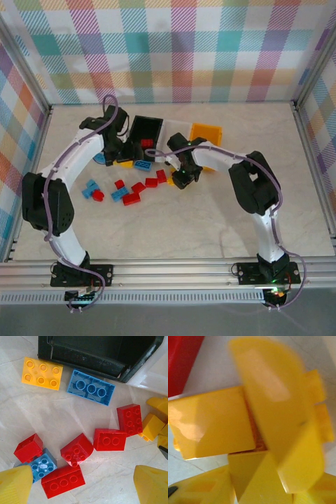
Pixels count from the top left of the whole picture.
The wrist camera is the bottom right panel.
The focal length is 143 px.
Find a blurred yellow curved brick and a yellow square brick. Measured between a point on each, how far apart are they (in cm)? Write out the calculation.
Blurred yellow curved brick: at (276, 413), depth ≈ 5.8 cm
Yellow square brick: at (207, 424), depth ≈ 6.6 cm
Offset in the image plane ≈ 3.1 cm
Depth offset = 6.6 - 5.8 = 0.8 cm
Total distance = √(offset in the image plane² + depth offset²) = √(3.1² + 0.8²) = 3.2 cm
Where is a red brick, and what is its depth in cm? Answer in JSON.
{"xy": [171, 359], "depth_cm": 5.5}
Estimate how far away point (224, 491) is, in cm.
6.6
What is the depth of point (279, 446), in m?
0.061
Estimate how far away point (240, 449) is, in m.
0.070
